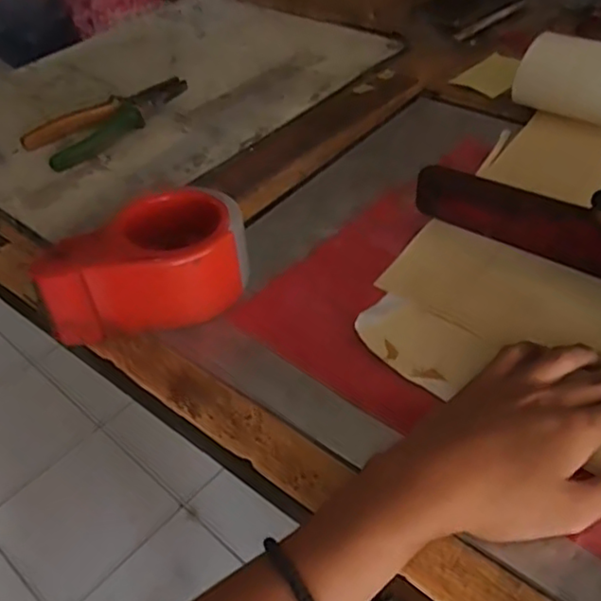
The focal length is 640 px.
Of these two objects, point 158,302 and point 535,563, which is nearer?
point 535,563

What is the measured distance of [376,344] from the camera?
0.41 meters

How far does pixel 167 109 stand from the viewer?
66.4cm

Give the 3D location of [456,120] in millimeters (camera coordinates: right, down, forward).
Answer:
(154, -177, 627)

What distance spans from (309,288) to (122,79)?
1.455ft

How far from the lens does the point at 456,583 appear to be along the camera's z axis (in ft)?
1.03

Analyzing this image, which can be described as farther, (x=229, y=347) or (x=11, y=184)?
(x=11, y=184)

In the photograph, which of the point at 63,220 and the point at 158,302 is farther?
the point at 63,220

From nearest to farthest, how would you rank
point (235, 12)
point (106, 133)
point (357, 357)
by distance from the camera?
point (357, 357)
point (106, 133)
point (235, 12)

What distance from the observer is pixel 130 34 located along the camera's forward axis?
2.645ft

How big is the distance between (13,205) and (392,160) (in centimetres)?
33.6

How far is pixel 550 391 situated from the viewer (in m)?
0.35

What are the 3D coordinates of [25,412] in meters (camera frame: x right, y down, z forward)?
(-0.636, 0.258, 1.491)

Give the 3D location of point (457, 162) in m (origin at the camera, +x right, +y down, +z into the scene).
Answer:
(0.144, -0.127, 0.585)

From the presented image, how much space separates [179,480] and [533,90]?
42.97 inches

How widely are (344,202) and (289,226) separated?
0.05 metres

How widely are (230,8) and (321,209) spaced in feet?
1.58

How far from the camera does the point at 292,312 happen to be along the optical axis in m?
0.44

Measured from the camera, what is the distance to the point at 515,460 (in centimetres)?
31.2

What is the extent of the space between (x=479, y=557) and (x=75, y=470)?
1.25 m

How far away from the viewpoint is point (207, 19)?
868 mm

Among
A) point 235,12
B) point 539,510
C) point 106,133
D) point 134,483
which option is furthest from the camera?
point 134,483

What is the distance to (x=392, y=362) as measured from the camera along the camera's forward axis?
0.41 m
